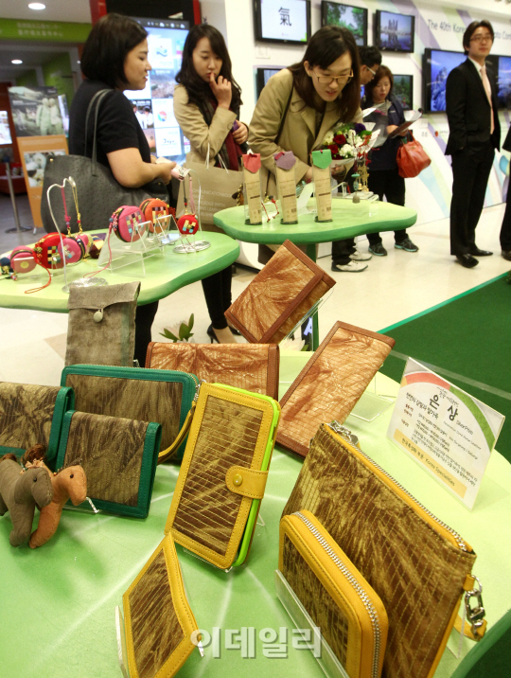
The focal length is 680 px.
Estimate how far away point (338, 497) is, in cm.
57.7
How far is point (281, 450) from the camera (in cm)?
78.2
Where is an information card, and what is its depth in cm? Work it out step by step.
Location: (444, 430)
Endpoints: (406, 364), (480, 485)
Span in the image = sqrt((480 - 406)^2 + (485 - 364)^2) = 142 px
Actual span ≈ 14.4 cm
Distance from the camera = focal length * actual span / span in the image = 680 * 14.4 / 142 = 69.0 cm
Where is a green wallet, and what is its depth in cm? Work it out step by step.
Location: (135, 396)
Endpoints: (61, 377), (189, 409)
Span in the image = sqrt((189 - 61)^2 + (409 - 377)^2) = 132 px
Actual span ≈ 14.3 cm
Distance from the camera = focal length * actual span / span in the image = 680 * 14.3 / 132 = 73.7 cm
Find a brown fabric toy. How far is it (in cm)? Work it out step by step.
Location: (61, 495)
Endpoints: (35, 547), (76, 466)
Span in the image = sqrt((76 - 35)^2 + (547 - 466)^2) = 91 px
Actual span ≈ 8.8 cm
Distance from the camera = focal length * actual span / span in the image = 680 * 8.8 / 91 = 65.8 cm
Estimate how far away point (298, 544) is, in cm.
55.2
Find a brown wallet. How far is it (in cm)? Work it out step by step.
Location: (330, 383)
Endpoints: (281, 444), (371, 331)
Span in the image = sqrt((371 - 281)^2 + (444 - 331)^2) = 144 px
Actual span ≈ 16.7 cm
Distance from the camera = focal length * actual span / span in the image = 680 * 16.7 / 144 = 78.9 cm
